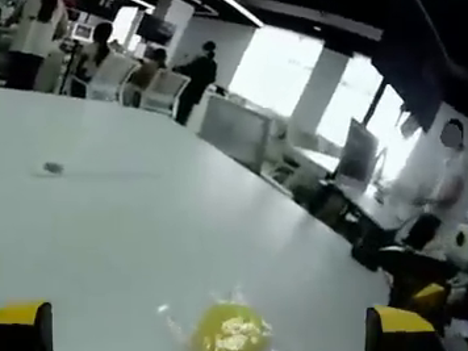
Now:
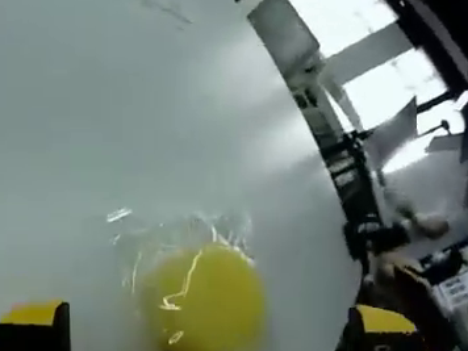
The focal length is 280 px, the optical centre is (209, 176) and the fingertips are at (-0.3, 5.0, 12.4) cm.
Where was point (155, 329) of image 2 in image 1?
out of view
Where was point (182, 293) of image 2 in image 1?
[219, 331]
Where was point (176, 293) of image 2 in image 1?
[215, 333]
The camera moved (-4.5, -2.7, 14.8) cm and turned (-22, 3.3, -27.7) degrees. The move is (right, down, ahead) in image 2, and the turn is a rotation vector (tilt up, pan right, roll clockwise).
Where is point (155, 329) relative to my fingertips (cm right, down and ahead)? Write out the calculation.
Match in image 1: out of view, so can't triangulate
Depth by eye ≈ 13.5 cm
Right of the camera ≈ -3.0 cm
Down from the camera ≈ 8.4 cm
Offset = (right, down, depth) − fingertips = (-3.0, 8.4, 13.5) − (-0.3, 5.0, 12.4) = (-2.7, 3.4, 1.1) cm
Would the fingertips close on that exact spot? no
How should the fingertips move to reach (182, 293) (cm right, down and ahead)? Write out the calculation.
Match in image 1: (219, 331)
Lens distortion: too large to triangulate
Depth by eye ≈ 15.0 cm
Right of the camera ≈ -1.6 cm
Down from the camera ≈ 6.7 cm
Offset = (right, down, depth) − fingertips = (-1.6, 6.7, 15.0) − (-0.3, 5.0, 12.4) = (-1.3, 1.7, 2.6) cm
Would the fingertips close on that exact spot? no
